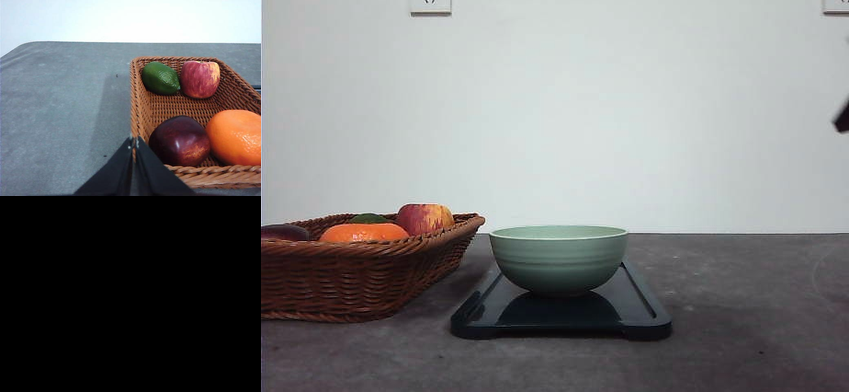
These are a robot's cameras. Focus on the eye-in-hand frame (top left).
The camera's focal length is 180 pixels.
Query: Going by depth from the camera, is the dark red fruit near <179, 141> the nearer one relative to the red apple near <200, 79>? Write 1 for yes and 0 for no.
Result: 1
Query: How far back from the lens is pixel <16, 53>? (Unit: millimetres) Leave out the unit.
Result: 581
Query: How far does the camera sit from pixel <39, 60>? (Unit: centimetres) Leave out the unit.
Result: 54.1
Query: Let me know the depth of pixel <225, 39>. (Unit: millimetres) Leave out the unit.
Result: 705
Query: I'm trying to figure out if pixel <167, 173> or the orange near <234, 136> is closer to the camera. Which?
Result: pixel <167, 173>
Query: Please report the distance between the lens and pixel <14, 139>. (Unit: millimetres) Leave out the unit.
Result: 280
